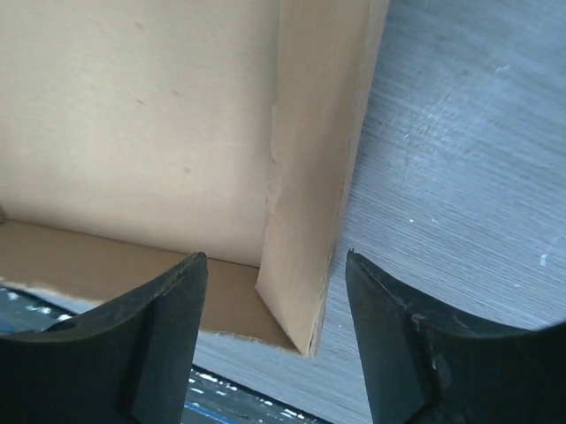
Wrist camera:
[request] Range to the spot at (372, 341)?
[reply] 11.0 cm
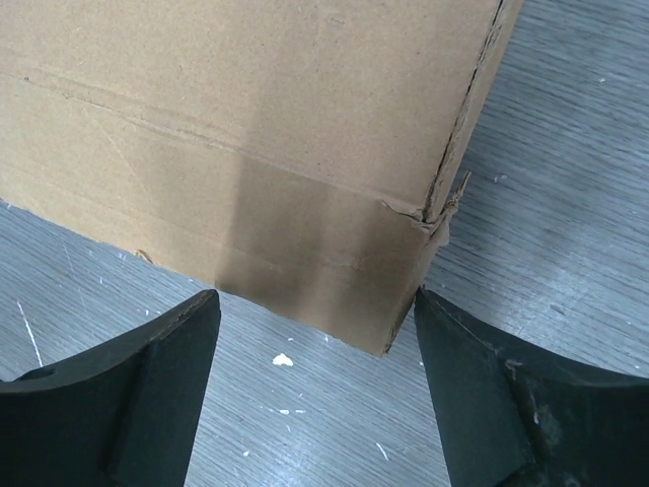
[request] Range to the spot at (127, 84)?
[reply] 12.7 cm
